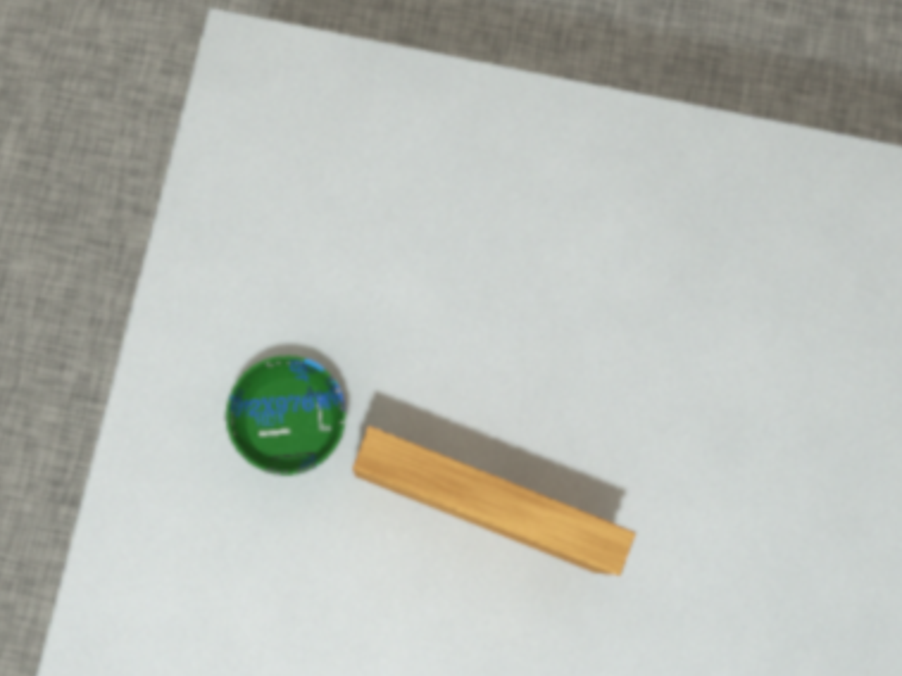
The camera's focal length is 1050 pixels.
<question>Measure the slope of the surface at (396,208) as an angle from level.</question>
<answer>0 deg</answer>
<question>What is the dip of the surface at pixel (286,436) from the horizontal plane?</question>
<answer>0 deg</answer>
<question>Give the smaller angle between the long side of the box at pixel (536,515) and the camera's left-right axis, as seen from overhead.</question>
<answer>21 deg</answer>
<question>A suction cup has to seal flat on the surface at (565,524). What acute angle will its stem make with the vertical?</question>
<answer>0 deg</answer>
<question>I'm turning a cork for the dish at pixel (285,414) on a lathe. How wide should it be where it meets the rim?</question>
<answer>0.061 m</answer>
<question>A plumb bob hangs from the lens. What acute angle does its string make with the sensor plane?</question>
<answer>78 deg</answer>
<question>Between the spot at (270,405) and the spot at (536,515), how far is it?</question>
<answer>0.164 m</answer>
